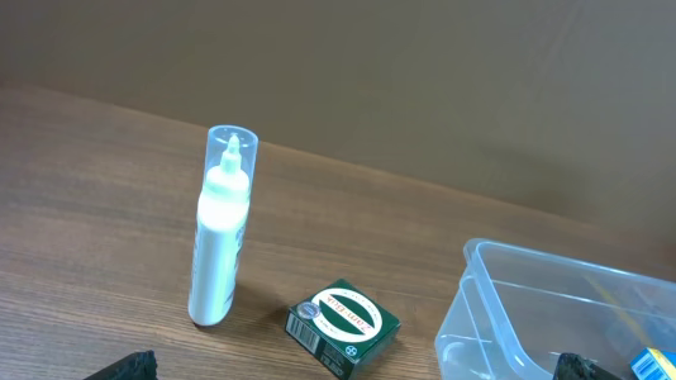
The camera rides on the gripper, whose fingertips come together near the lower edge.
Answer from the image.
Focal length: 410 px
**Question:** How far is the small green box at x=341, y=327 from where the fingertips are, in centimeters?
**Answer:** 20.5 cm

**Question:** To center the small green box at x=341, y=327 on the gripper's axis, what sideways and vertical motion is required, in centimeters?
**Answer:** 1.2 cm left, then 12.2 cm down

